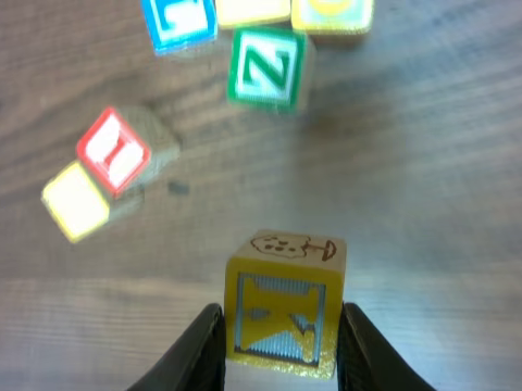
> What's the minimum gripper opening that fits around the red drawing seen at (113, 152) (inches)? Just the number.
1.2
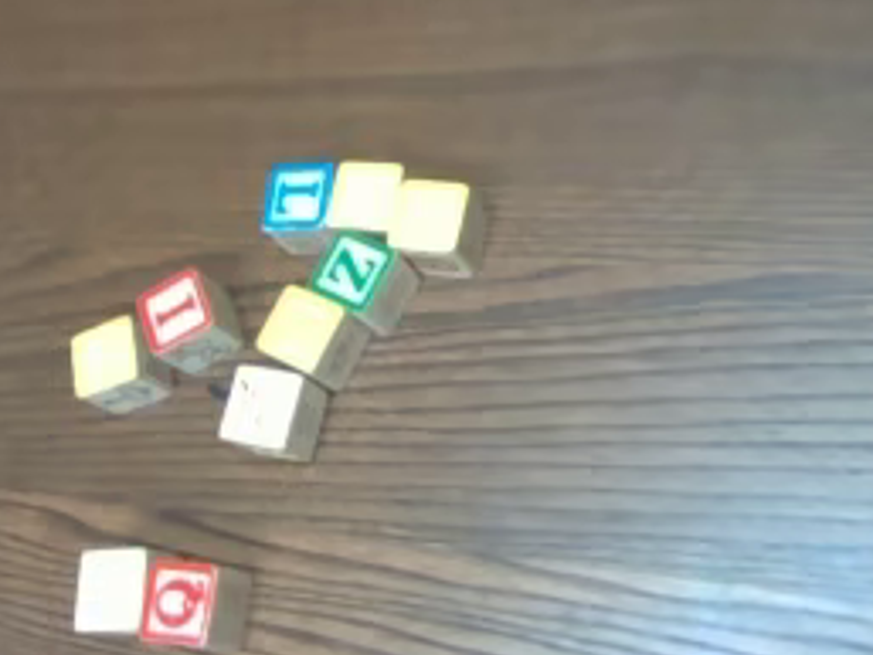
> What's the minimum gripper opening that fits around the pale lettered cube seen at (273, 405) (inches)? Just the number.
1.6
